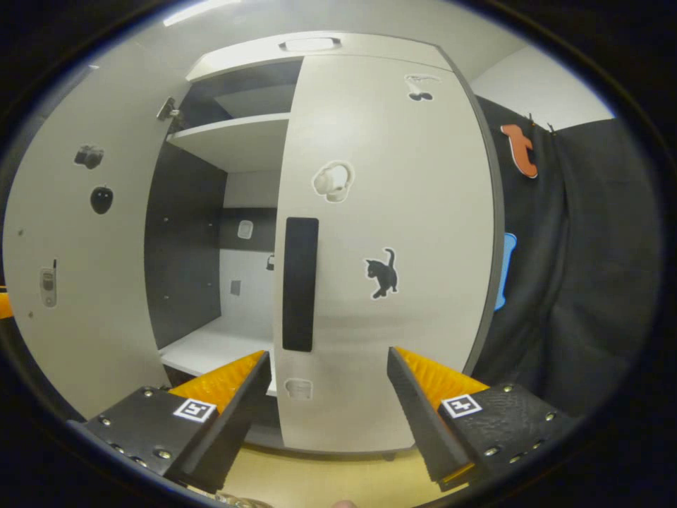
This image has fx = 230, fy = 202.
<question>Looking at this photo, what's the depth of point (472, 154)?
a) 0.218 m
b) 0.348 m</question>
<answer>a</answer>
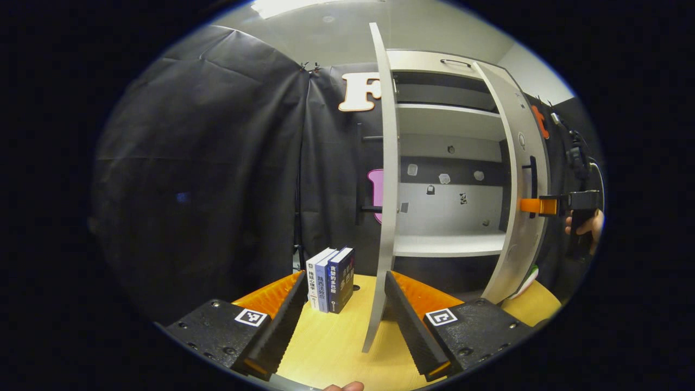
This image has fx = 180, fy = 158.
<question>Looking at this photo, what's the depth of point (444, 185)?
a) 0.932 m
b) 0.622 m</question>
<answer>b</answer>
